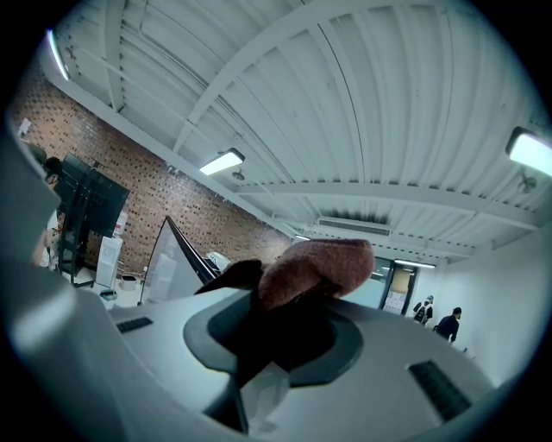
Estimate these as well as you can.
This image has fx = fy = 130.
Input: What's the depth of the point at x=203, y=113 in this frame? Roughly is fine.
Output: 4 ft
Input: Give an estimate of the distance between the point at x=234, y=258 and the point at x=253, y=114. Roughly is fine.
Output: 11 ft
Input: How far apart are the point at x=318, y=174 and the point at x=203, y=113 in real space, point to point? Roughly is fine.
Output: 5 ft
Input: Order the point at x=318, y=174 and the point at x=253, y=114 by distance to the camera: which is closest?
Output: The point at x=253, y=114
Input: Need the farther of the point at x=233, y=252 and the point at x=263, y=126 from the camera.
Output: The point at x=233, y=252
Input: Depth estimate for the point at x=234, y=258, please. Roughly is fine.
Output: 12 ft
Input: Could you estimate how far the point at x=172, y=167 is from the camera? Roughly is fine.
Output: 7 ft
